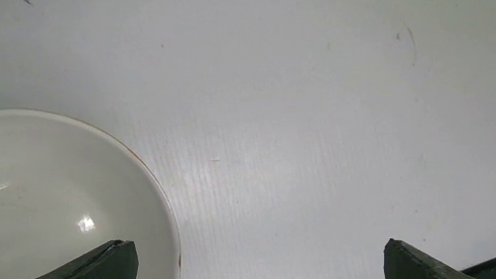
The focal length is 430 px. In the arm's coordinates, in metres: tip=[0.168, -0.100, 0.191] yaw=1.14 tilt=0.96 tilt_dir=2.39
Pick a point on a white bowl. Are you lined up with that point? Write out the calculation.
White bowl: at (13, 187)
Spot straight below the gripper: (161, 225)
Error right in the picture: about -0.094 m
Error up in the picture: about 0.026 m
Picture right, in the arm's axes = (cos(yaw), sin(yaw)) = (cos(1.14), sin(1.14)) = (0.418, 0.909)
Picture up, in the arm's axes = (-sin(yaw), cos(yaw)) = (-0.909, 0.418)
Move = error right * picture right + error up * picture up = -0.094 * (0.418, 0.909) + 0.026 * (-0.909, 0.418) = (-0.063, -0.075) m
Goal = tip + move = (0.168, -0.100) + (-0.063, -0.075) = (0.105, -0.175) m
Length of the move = sqrt((-0.063)^2 + (-0.075)^2) = 0.098 m
Lined up (within 0.02 m)? 0.098 >= 0.02, so no
